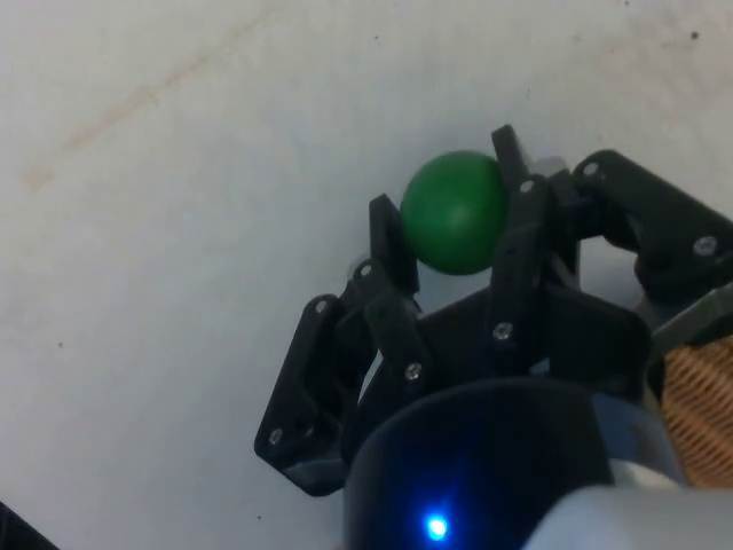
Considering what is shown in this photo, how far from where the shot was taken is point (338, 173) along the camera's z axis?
345mm

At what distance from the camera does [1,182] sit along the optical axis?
0.382 metres

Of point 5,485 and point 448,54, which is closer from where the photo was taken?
point 448,54

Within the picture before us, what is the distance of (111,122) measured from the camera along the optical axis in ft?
1.150

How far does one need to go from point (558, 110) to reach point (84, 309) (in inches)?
11.53

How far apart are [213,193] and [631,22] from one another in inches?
8.31

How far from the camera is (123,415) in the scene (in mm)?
466

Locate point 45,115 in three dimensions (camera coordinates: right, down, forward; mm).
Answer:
(-163, -87, 354)

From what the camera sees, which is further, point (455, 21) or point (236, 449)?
point (236, 449)

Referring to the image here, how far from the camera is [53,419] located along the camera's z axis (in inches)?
18.88

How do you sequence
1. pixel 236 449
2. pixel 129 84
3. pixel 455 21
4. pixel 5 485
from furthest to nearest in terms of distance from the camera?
pixel 5 485
pixel 236 449
pixel 129 84
pixel 455 21

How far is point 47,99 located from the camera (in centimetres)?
35.0

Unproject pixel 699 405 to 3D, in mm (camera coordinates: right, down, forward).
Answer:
(173, 62, 368)

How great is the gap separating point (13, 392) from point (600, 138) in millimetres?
401

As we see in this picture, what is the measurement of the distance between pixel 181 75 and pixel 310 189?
8.1cm

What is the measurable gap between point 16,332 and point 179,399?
109 millimetres

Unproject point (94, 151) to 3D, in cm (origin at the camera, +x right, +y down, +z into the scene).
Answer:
(-14.1, -7.0, 36.1)

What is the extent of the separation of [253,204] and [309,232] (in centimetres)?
3.2

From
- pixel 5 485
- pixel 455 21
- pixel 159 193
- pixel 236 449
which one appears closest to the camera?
pixel 455 21

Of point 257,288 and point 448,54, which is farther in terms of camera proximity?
point 257,288

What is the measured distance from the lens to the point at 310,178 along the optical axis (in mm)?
349

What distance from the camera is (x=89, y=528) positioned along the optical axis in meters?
0.540

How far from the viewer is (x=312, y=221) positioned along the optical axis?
362 millimetres
